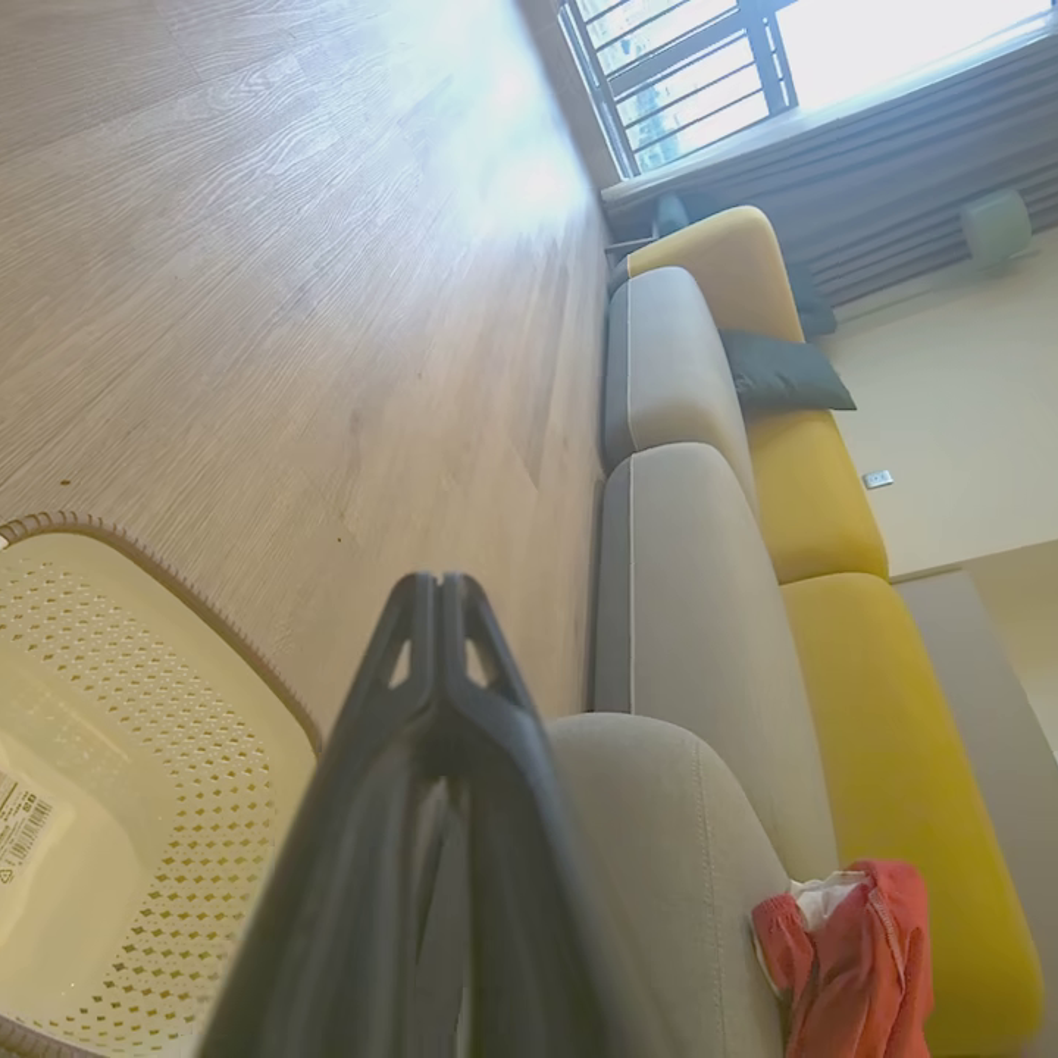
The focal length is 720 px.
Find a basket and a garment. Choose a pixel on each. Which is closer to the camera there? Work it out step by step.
Basket: pixel (22, 795), depth ≈ 46.6 cm
Garment: pixel (838, 930), depth ≈ 57.9 cm
Depths: 46.6 < 57.9
Closer to the camera: basket
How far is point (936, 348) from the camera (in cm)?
303.8
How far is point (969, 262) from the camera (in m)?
3.34
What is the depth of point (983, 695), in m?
1.95
